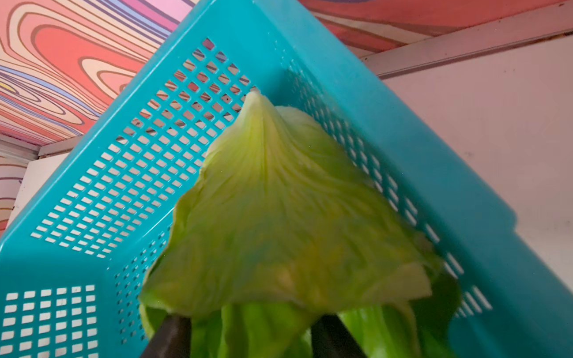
Query: Range to point (x=154, y=206)? Roughly is fine. Spell it out.
Result: Two hundred ninety-three millimetres
Query: Range to point (x=504, y=274)? Roughly is fine. Spell it out.
Result: Eighty-seven millimetres
Query: Range to point (x=187, y=26)? Roughly is fine. Spell it out.
Result: One hundred eighty-nine millimetres
